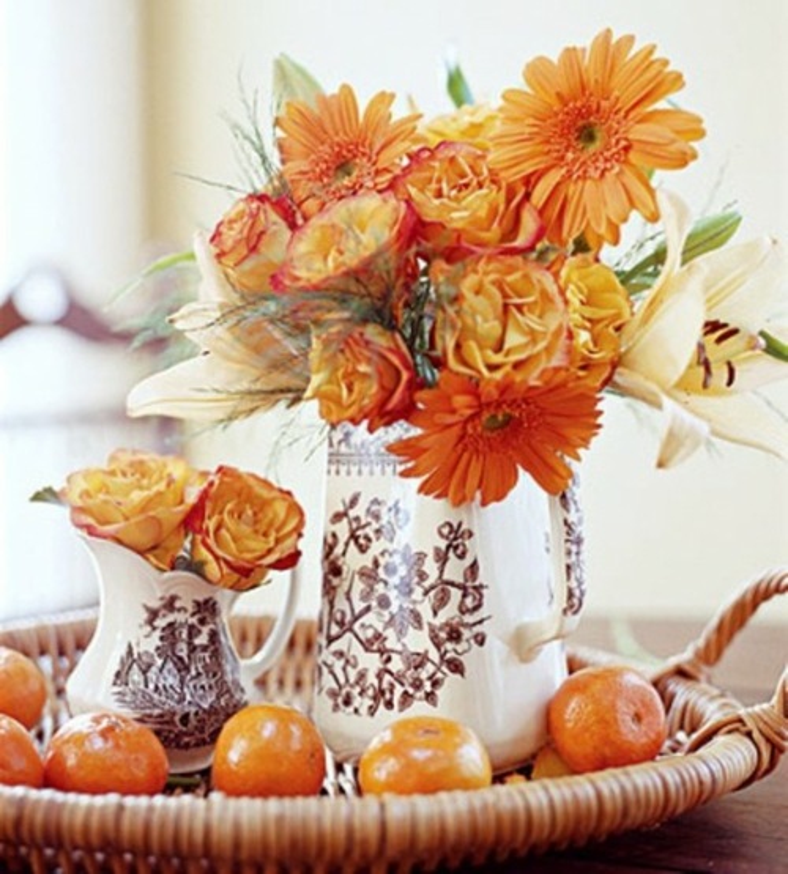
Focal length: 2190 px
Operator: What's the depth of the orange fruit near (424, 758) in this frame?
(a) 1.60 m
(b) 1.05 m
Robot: (b)
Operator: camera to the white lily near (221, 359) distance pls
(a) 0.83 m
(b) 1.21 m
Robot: (b)
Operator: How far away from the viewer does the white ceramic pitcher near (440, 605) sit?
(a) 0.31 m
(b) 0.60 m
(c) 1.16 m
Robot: (c)
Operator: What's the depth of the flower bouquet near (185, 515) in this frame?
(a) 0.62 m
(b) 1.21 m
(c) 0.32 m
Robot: (b)
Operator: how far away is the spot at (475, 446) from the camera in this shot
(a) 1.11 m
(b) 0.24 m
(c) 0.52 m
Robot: (a)
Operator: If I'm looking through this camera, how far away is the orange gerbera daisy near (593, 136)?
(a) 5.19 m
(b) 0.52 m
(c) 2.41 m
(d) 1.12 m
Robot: (d)
